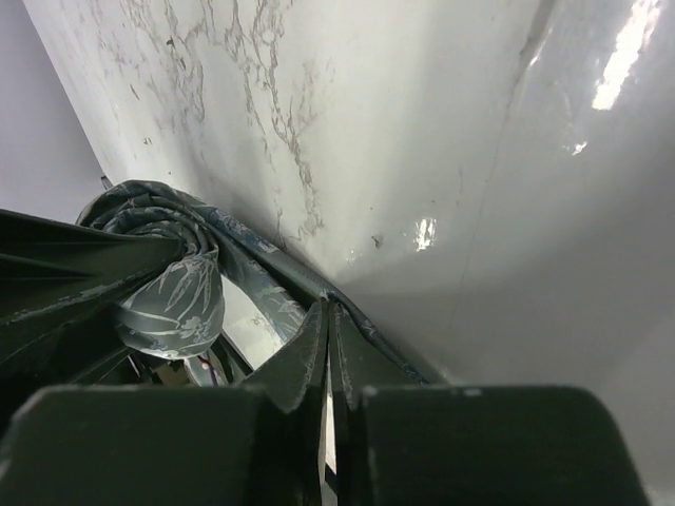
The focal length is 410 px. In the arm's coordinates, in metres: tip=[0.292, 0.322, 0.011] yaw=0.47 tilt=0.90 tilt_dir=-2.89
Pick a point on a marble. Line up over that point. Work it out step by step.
Marble: at (465, 162)
Where the gripper would land: (339, 305)
Offset right in the image ≈ 0.042 m
Offset up in the image ≈ 0.075 m
Image right, in the arm's axes = (cos(yaw), sin(yaw)) = (cos(0.47), sin(0.47)) = (0.892, 0.453)
Image up, in the arm's axes = (-sin(yaw), cos(yaw)) = (-0.453, 0.892)
Move = offset right × image right + offset up × image up = 0.042 × (0.892, 0.453) + 0.075 × (-0.453, 0.892) = (0.003, 0.086) m
New position = tip + move = (0.292, 0.322) + (0.003, 0.086) = (0.295, 0.408) m
Length of the move = √(0.003² + 0.086²) = 0.086 m
Lined up before moving (within 0.02 m)? 0.086 ≥ 0.02, so no
